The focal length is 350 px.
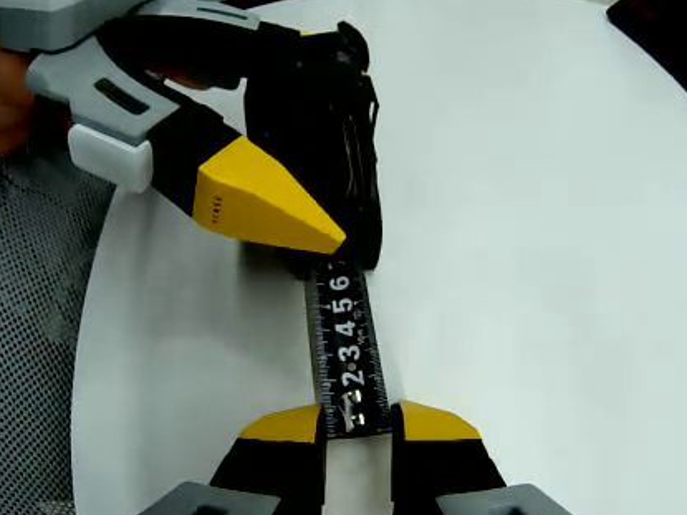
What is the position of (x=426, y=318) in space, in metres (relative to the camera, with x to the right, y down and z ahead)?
(0.035, 0.027, 0.145)

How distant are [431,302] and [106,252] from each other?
192 millimetres

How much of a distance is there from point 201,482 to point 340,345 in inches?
3.58

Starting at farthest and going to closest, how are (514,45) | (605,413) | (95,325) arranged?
(514,45), (95,325), (605,413)

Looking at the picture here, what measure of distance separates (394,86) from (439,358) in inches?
7.10

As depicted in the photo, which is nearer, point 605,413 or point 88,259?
point 605,413

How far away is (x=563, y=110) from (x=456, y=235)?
14.1 centimetres

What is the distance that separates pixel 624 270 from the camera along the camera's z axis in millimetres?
139

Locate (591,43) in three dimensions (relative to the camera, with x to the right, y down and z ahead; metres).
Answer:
(0.253, -0.214, 0.241)

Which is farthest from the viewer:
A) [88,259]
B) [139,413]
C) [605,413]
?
[88,259]

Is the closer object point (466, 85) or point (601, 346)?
point (601, 346)

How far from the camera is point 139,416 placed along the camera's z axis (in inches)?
5.36

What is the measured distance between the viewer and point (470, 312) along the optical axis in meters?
0.14

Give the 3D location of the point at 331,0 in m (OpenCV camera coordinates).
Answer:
(-0.018, -0.319, 0.353)

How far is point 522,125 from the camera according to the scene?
19.2 cm

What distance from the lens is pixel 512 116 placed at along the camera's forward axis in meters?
0.20

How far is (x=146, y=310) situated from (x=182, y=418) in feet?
0.20

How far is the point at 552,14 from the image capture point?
274 mm

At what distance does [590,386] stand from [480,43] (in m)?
0.27

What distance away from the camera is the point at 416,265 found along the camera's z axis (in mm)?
157

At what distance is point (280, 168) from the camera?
0.11 metres

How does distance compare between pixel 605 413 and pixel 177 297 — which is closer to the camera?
pixel 605 413

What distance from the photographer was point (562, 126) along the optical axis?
189mm
